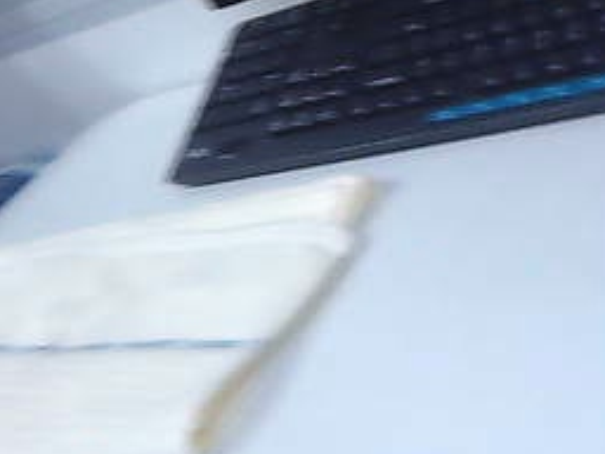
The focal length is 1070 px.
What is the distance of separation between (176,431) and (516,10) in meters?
0.283

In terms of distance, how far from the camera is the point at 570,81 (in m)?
0.506

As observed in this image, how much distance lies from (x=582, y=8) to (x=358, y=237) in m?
0.165

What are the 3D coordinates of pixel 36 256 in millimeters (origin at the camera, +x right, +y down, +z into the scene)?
(-169, 19, 717)

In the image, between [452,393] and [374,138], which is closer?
[452,393]

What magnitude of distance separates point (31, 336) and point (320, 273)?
20.5cm

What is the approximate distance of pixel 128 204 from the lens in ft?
2.385

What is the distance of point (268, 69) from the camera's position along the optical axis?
0.695 m

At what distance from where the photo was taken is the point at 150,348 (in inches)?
20.59

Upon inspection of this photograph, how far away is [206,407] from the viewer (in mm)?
452

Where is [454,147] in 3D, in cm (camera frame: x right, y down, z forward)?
(7.8, -4.1, 54.7)

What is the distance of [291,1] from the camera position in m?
0.761

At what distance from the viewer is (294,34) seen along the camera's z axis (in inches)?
27.54

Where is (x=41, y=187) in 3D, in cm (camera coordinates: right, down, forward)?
(-19.8, -3.0, 85.2)

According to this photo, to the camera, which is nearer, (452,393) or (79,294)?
(452,393)

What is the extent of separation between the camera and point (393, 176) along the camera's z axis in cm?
55.3

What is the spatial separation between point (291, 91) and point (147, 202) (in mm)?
127

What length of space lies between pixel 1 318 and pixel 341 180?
23.9cm

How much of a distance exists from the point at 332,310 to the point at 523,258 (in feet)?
0.301

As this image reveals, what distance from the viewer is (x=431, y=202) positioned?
0.508 metres
